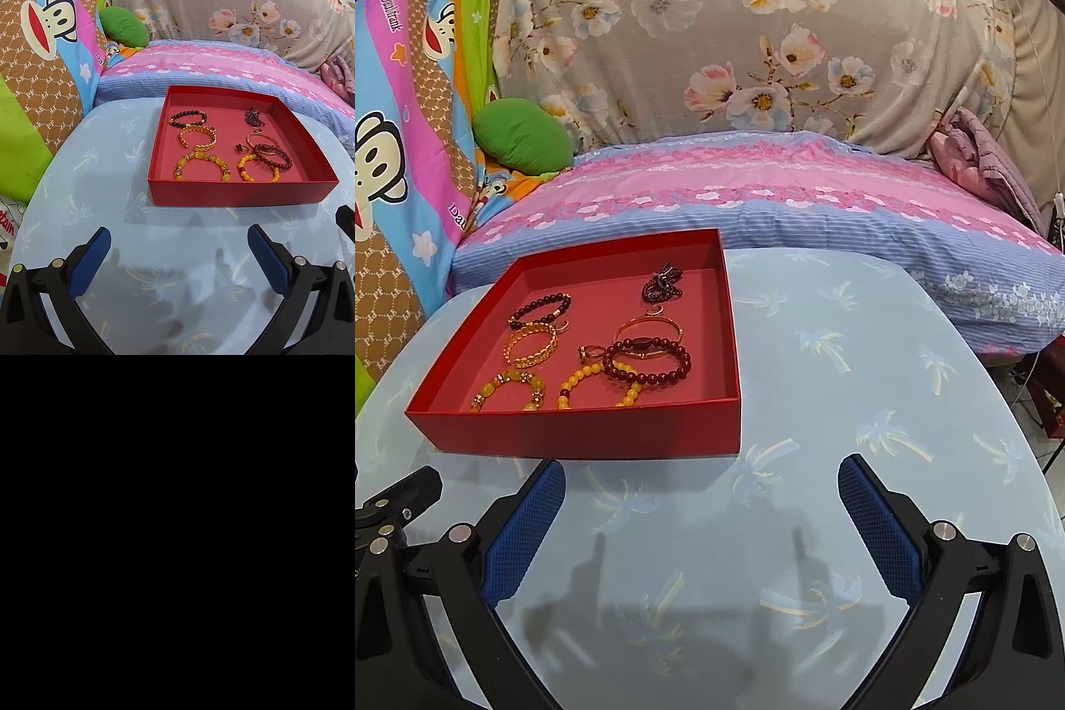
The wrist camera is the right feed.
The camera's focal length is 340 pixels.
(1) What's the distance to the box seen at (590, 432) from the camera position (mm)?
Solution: Approx. 175 millimeters.
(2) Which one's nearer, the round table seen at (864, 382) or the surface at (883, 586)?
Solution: The surface at (883, 586).
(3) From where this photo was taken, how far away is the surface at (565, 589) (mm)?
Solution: Approx. 136 millimeters.
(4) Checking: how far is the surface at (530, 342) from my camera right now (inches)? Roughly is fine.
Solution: Approx. 12 inches.
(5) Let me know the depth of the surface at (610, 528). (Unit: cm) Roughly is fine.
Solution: Approx. 16 centimeters.
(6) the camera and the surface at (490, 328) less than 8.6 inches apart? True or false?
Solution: False.
